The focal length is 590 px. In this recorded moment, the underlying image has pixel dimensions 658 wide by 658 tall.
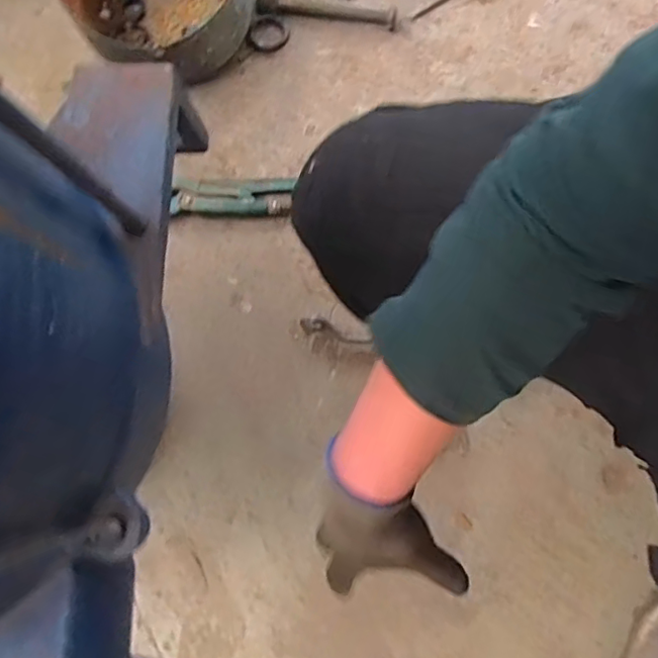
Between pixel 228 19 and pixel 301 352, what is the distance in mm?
475

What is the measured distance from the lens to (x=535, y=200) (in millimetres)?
296

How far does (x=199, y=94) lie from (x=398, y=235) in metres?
0.60

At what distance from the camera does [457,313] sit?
0.33m

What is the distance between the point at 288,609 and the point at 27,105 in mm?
811

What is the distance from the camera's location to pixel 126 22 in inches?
36.42

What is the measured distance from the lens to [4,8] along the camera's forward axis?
94.9cm

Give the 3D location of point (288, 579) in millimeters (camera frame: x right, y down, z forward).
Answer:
(-49, 324, 794)

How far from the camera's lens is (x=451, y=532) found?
2.583 feet

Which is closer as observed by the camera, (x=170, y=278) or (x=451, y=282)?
(x=451, y=282)

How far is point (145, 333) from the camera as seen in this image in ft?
1.53

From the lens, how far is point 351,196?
42.4 cm

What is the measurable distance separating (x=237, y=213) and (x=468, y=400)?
22.83 inches

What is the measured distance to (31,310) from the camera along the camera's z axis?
321 millimetres

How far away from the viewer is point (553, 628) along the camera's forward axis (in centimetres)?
75.2

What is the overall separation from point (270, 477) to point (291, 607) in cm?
16.4

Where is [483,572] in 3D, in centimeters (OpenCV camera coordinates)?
(20.4, 31.7, 77.4)

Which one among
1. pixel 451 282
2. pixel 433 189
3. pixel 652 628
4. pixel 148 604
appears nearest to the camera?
pixel 451 282

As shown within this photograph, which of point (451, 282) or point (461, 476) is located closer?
point (451, 282)

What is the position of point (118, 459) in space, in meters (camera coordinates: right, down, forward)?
(-0.149, 0.093, 0.447)

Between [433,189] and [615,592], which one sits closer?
[433,189]

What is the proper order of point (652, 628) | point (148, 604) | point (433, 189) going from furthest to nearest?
point (148, 604) > point (652, 628) > point (433, 189)

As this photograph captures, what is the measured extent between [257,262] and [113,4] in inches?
19.42
